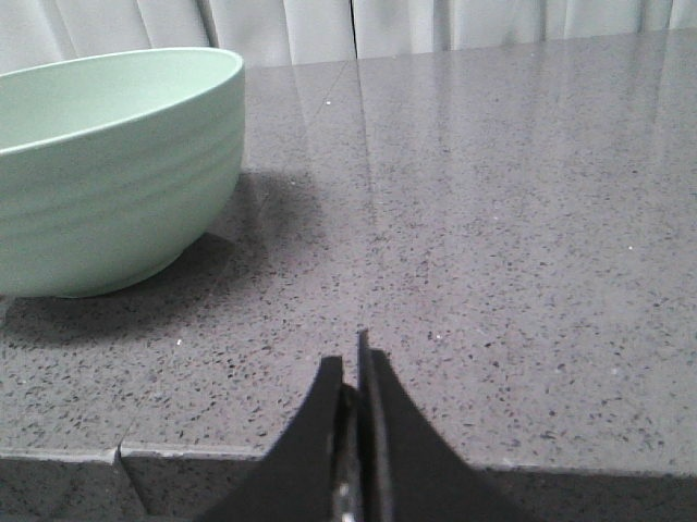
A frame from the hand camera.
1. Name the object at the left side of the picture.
It is a pale green bowl.
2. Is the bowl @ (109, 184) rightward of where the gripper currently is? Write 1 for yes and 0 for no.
0
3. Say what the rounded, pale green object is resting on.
The pale green bowl is on a grey speckled countertop.
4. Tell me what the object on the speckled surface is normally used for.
Holding or serving food
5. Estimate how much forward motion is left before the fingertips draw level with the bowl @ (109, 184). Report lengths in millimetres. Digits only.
108
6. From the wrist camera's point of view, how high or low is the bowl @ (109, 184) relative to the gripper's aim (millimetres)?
20 up
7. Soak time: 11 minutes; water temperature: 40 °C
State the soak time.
The soak time is 11 minutes.
